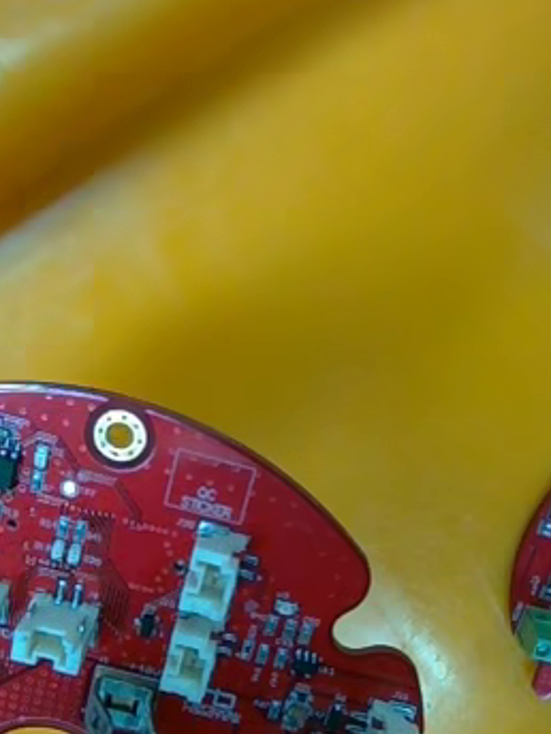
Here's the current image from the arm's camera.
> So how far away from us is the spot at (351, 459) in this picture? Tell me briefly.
The spot at (351, 459) sits about 20.6 cm away.
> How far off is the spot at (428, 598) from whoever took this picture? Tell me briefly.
It's 21.9 cm away.
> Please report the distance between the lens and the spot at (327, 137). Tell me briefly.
Roughly 18.7 cm.
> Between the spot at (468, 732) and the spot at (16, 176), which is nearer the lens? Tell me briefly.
It's the spot at (16, 176).
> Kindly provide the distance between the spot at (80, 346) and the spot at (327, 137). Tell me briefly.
Approximately 7.1 cm.
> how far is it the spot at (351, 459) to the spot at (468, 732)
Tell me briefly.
Approximately 9.5 cm.
